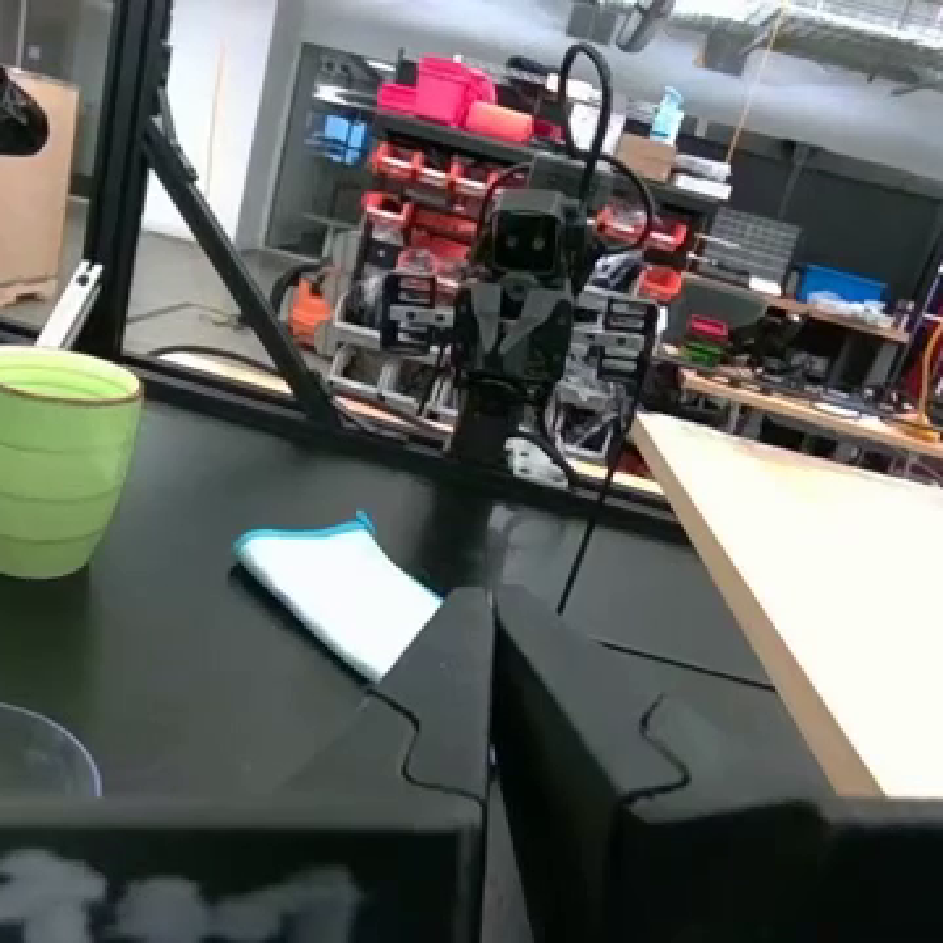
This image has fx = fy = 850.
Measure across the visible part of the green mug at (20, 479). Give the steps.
Real size ≈ 12.2 cm
Edge pixels: (2, 571), (46, 350)
Apparent size = sqrt((46 - 2)^2 + (571 - 350)^2) = 225 px
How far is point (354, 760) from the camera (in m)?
0.062
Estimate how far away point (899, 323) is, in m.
2.735
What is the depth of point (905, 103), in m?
3.093
